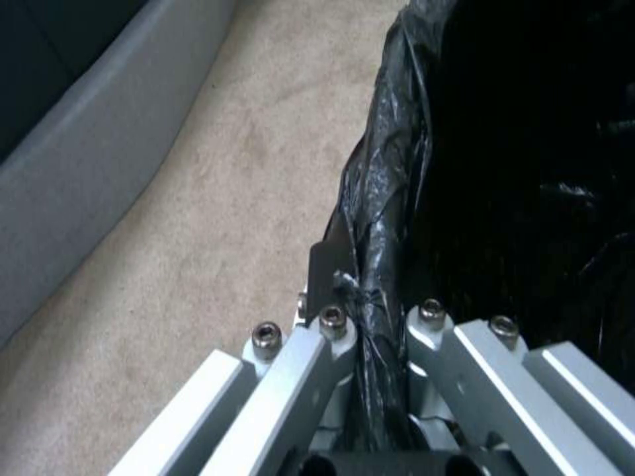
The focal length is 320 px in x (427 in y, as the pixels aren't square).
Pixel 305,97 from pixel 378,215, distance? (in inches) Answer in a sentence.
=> The direct distance between pixel 305,97 and pixel 378,215 works out to 25.9 inches.
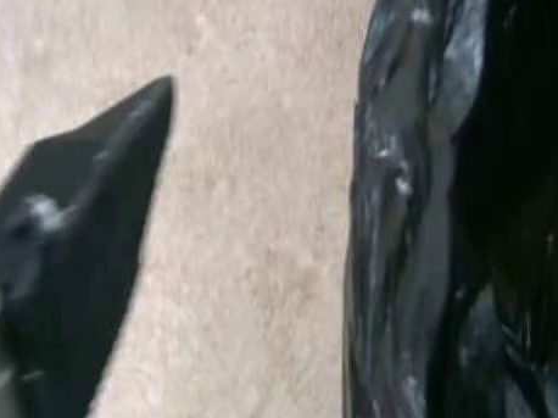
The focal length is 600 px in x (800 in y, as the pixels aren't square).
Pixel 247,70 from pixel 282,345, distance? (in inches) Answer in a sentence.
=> The direct distance between pixel 247,70 and pixel 282,345 works out to 5.4 inches.
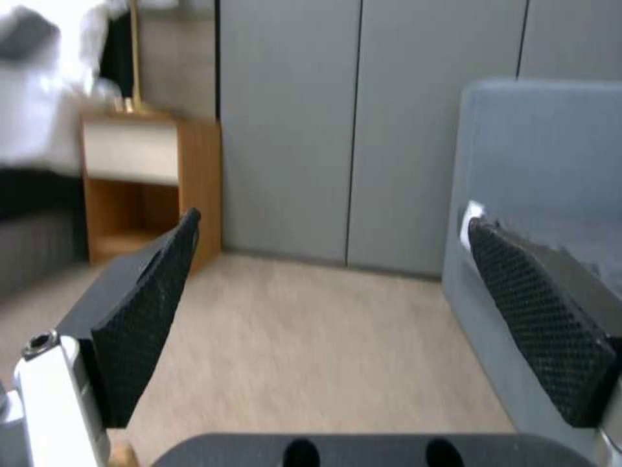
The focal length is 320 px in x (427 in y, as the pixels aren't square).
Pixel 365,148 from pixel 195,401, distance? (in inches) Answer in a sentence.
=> The direct distance between pixel 365,148 and pixel 195,401 works out to 34.9 inches.
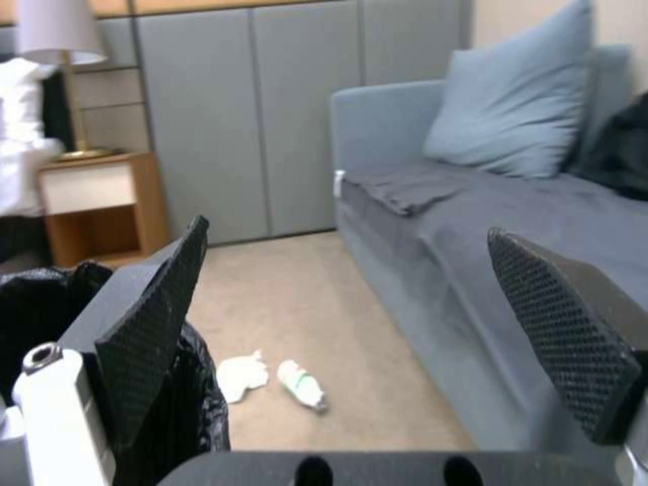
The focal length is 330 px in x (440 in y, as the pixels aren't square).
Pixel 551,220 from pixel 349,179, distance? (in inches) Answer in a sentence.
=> The direct distance between pixel 551,220 and pixel 349,179 works out to 26.2 inches.
